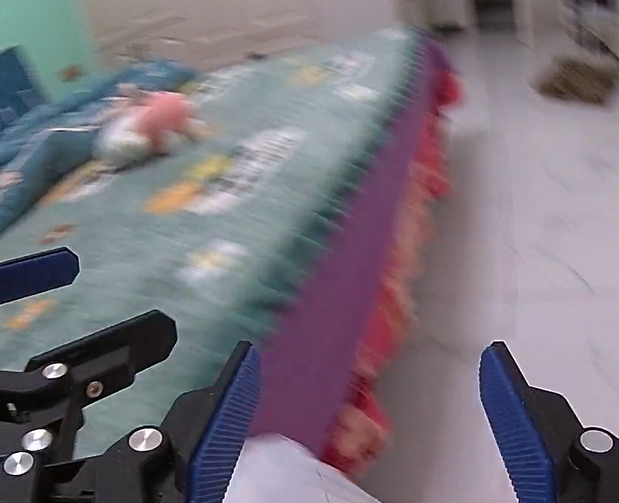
Behind the pink plush toy at pixel (156, 122), at a greater camera distance, sits the brownish mat at pixel (575, 77), by 889 mm.
The rumpled blue blanket at pixel (21, 158) is at a depth of 1051 mm.
Of the white tiled floor at pixel (586, 216) and pixel (164, 77), the one nearer the lens is the white tiled floor at pixel (586, 216).
Measured from the camera, pixel (129, 336) is 138 mm away.
